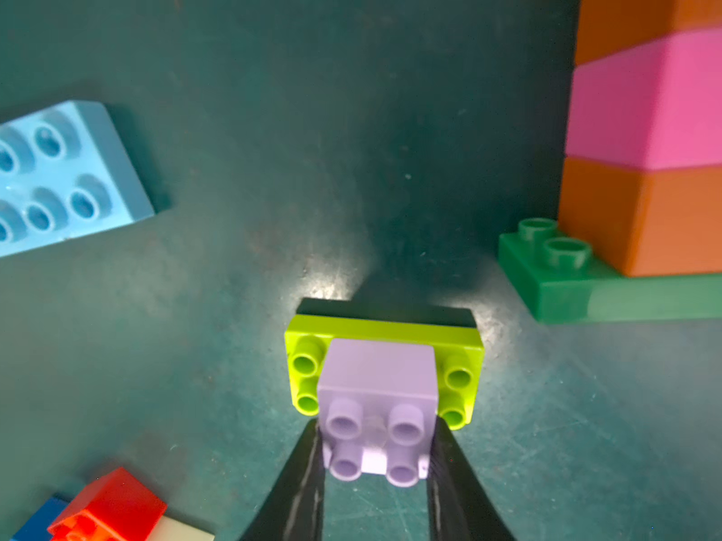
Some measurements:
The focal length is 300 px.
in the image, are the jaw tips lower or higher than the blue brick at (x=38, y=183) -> lower
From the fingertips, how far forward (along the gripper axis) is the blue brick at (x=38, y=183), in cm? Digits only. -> 2.3
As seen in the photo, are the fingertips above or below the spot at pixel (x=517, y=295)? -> below
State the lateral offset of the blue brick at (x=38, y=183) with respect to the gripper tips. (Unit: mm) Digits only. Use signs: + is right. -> -94
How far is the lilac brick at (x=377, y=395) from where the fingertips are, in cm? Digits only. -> 2.5
